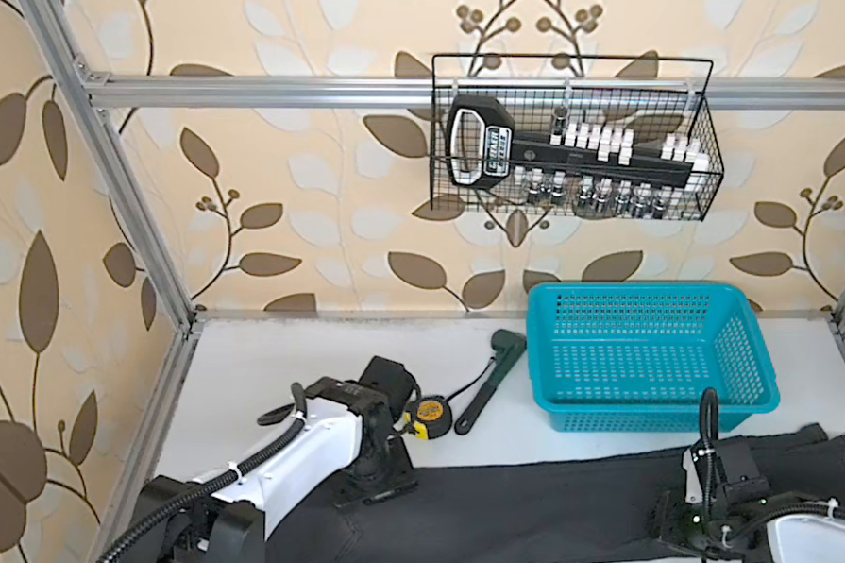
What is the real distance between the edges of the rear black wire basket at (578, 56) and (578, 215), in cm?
21.4
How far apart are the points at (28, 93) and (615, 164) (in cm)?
72.8
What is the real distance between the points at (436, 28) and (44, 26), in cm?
48.2
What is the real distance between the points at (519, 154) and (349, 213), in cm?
34.8
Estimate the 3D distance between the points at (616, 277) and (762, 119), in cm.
33.3
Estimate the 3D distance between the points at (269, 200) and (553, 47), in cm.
49.0
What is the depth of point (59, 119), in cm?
92.7
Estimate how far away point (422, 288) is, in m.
1.224
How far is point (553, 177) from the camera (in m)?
0.886
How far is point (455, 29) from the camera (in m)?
0.887
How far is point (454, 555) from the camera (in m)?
0.922
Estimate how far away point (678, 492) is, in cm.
87.3
